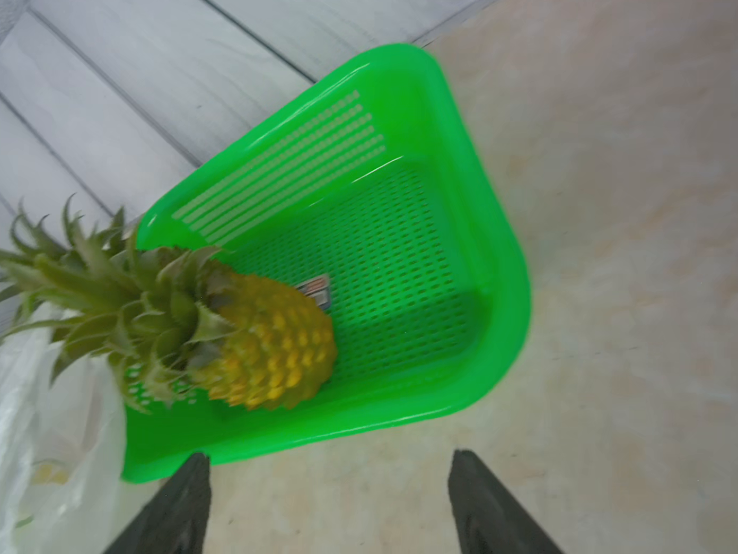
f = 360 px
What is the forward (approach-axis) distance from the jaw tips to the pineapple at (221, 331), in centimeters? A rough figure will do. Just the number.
10
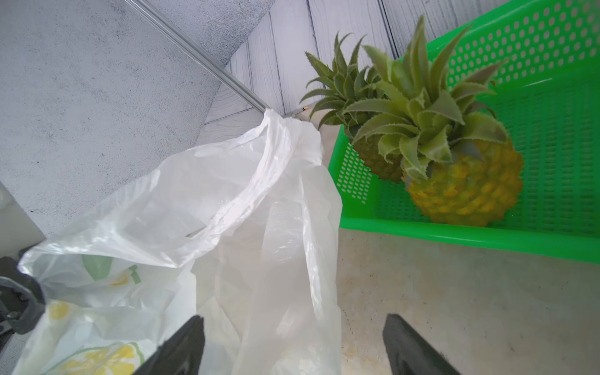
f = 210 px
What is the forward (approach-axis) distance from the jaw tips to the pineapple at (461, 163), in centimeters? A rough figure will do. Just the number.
11
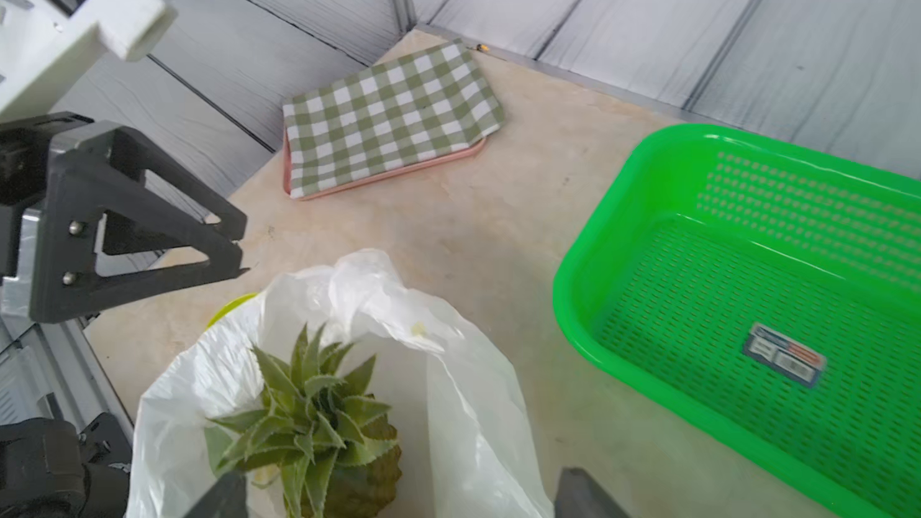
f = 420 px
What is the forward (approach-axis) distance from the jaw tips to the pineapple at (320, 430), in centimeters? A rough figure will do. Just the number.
12
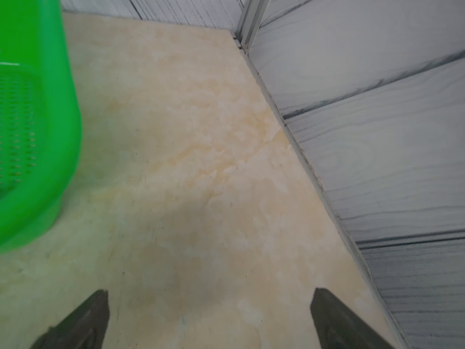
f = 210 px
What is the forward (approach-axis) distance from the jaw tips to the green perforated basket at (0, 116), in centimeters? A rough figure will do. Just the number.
13
